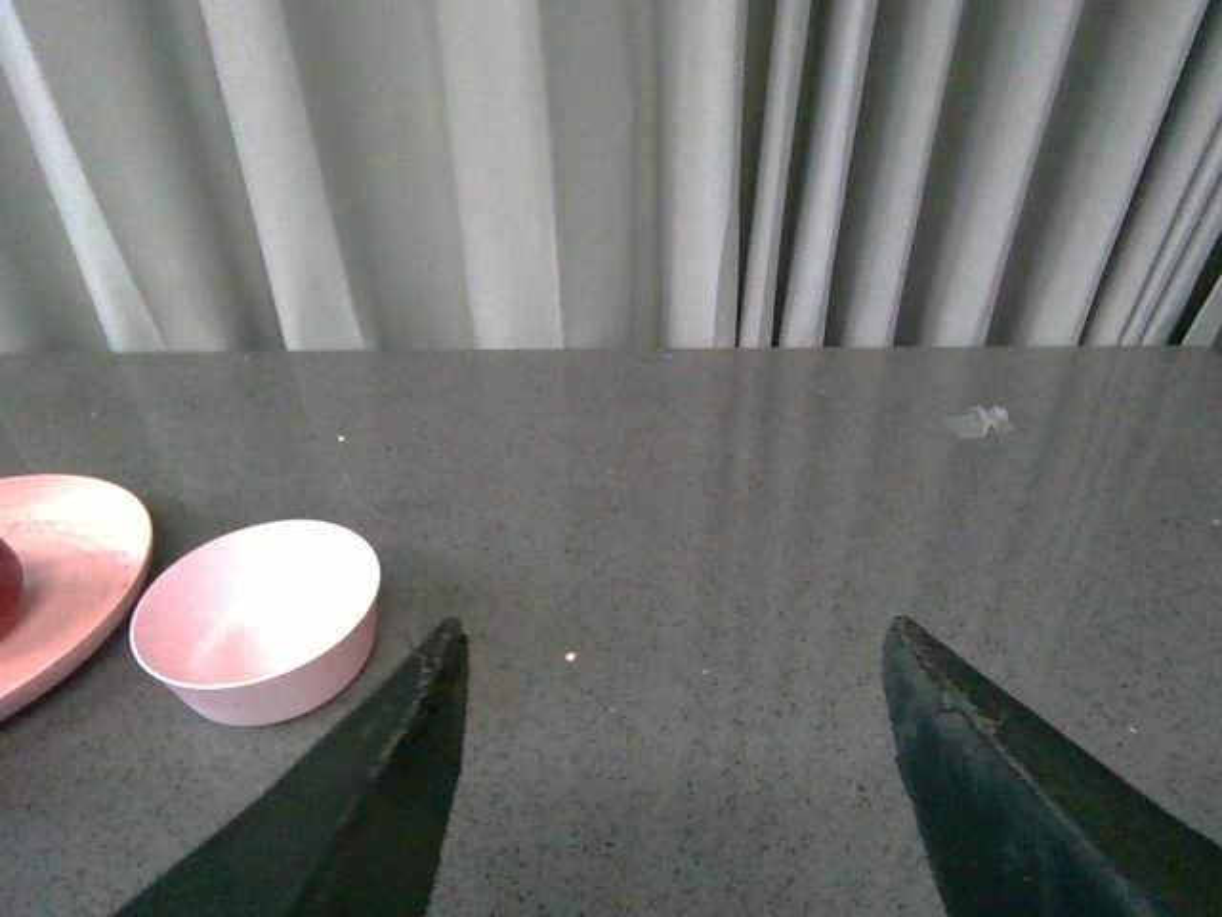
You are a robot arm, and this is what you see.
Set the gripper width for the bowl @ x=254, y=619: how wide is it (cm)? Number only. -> 12.0
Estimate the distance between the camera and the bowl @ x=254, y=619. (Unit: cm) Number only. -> 42.5
